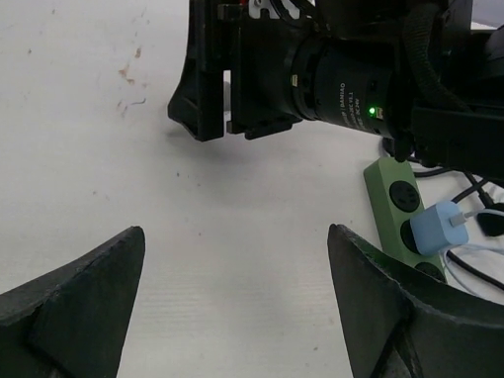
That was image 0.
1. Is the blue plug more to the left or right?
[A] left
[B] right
B
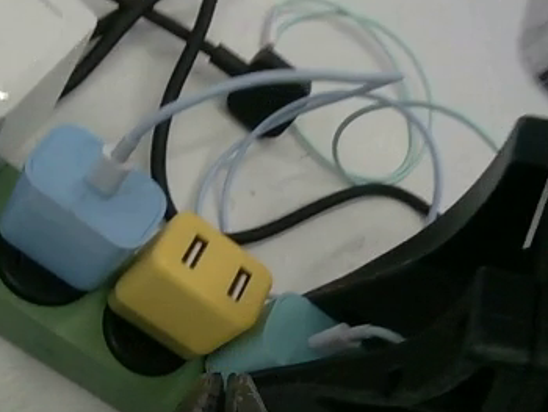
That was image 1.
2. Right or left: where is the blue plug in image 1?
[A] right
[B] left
B
